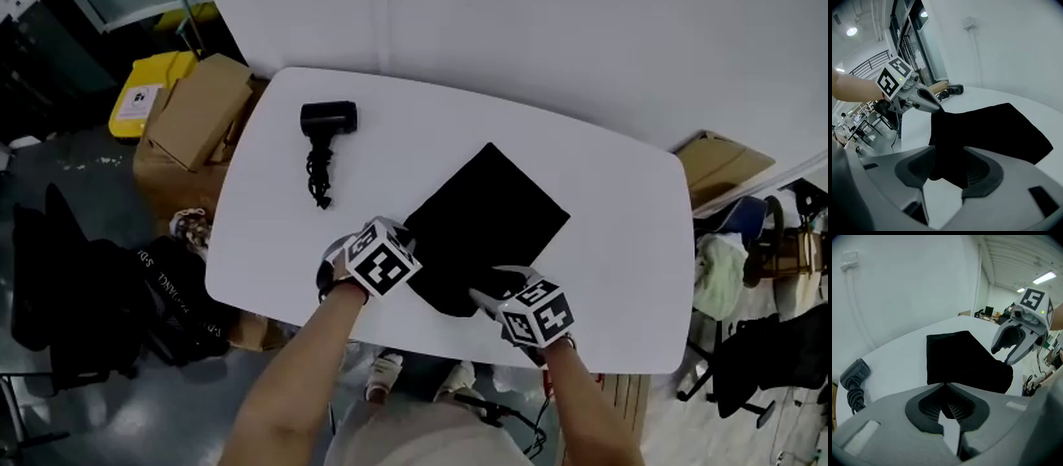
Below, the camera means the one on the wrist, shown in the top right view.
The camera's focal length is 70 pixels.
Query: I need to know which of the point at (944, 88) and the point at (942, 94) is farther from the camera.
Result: The point at (944, 88).
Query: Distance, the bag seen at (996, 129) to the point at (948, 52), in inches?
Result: Approximately 28.7 inches.
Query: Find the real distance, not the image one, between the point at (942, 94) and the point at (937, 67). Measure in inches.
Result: Approximately 47.1 inches.
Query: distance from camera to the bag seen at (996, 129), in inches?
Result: Approximately 7.4 inches.
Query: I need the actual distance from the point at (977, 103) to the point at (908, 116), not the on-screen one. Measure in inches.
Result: Approximately 18.2 inches.
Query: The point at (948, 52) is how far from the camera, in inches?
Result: Approximately 19.6 inches.
